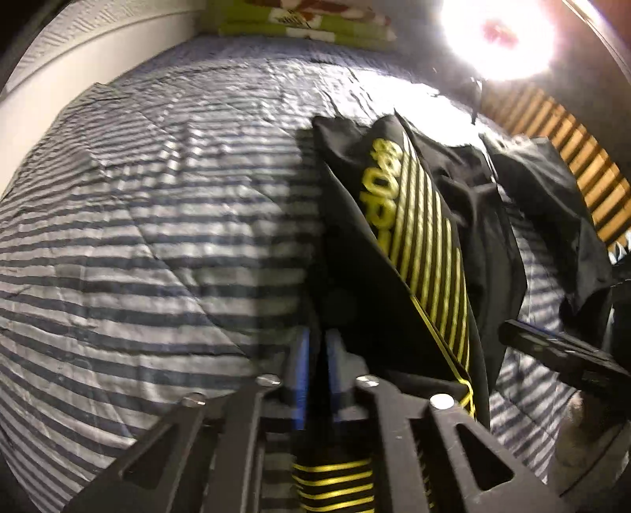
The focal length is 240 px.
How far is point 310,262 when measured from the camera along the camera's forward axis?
0.650 ft

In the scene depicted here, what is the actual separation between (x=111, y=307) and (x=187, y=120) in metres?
0.29

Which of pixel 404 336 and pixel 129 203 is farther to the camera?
pixel 129 203

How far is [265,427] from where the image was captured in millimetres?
65

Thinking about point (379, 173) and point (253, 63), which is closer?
point (379, 173)

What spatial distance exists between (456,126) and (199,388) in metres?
0.67

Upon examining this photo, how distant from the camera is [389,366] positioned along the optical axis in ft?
0.48

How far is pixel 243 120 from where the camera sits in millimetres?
289

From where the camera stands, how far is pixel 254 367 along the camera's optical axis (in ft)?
0.50

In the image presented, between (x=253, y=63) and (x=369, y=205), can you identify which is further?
(x=253, y=63)

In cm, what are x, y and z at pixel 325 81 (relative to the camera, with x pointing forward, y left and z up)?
(41.6, -1.9, 40.5)

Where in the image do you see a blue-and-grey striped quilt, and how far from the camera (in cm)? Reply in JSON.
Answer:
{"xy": [157, 236], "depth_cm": 18.5}

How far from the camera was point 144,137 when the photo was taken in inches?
9.87

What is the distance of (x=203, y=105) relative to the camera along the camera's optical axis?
1.004 ft

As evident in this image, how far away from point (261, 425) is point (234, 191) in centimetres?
21.3

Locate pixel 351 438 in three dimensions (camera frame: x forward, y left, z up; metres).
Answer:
(0.066, -0.012, -0.057)

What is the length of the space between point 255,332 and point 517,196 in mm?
465

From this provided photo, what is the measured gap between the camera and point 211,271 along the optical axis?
0.589 feet
